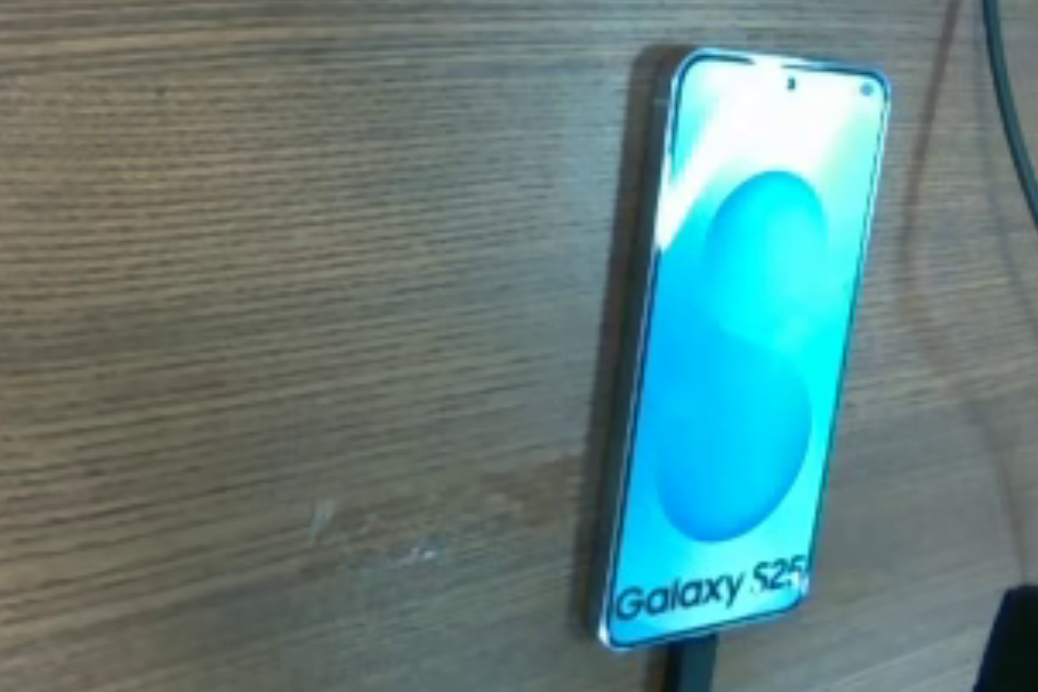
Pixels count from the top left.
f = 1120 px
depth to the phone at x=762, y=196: 26.3 centimeters.
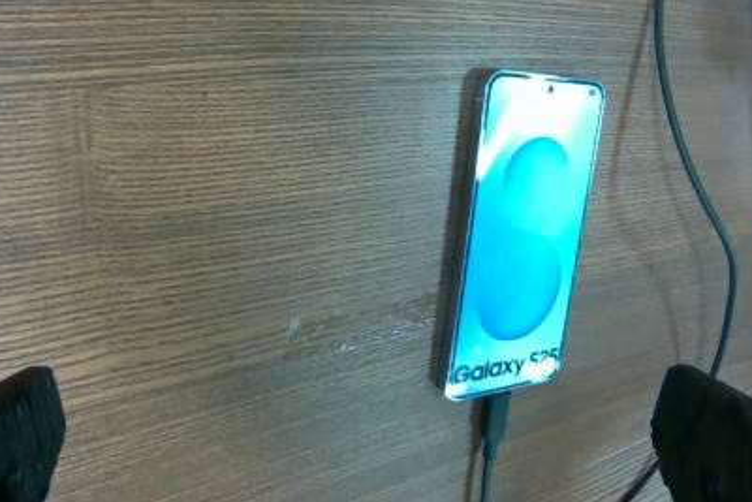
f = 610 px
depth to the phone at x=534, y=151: 26.4 centimeters.
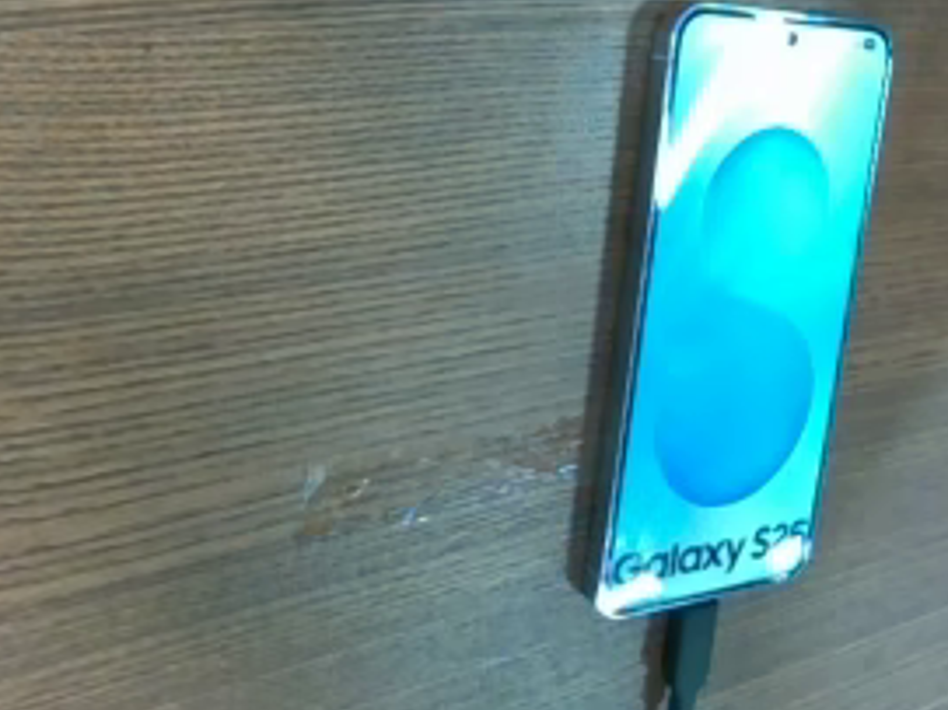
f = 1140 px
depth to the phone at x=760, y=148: 26.3 centimeters.
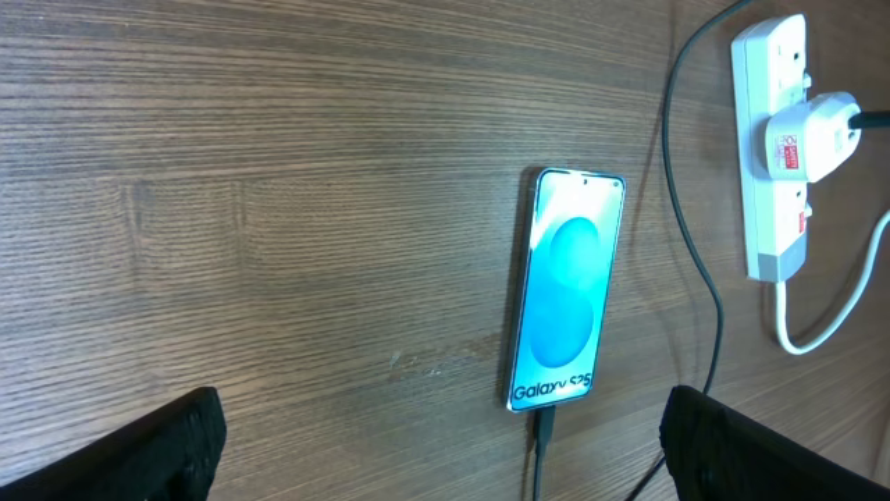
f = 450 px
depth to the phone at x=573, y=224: 26.3 centimeters.
